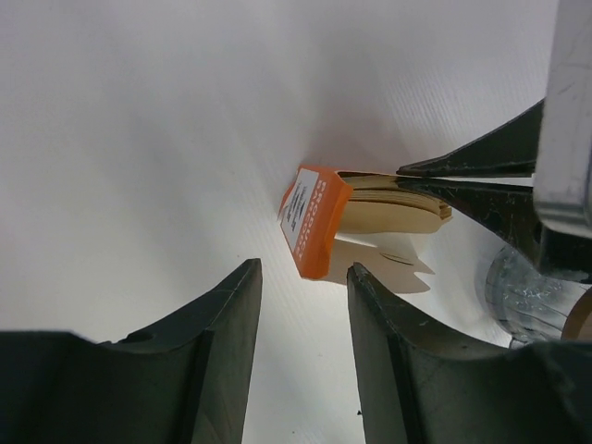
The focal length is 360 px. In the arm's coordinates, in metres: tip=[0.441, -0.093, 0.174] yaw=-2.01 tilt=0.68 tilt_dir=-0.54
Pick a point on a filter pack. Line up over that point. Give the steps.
Filter pack: pixel (313, 222)
Where the gripper would land: (299, 250)
Offset right in the image ≈ 0.007 m
Offset up in the image ≈ 0.013 m
Image right, in the arm's axes = (cos(yaw), sin(yaw)) = (cos(-2.01), sin(-2.01)) = (-0.425, -0.905)
Image up, in the arm's axes = (-sin(yaw), cos(yaw)) = (0.905, -0.425)
Move = offset right × image right + offset up × image up = 0.007 × (-0.425, -0.905) + 0.013 × (0.905, -0.425) = (0.009, -0.012) m
New position = tip + move = (0.441, -0.093) + (0.009, -0.012) = (0.450, -0.105) m
Distance to move = √(0.009² + (-0.012)²) = 0.015 m
Lined up to begin with (within 0.02 m)? 0.015 < 0.02, so yes
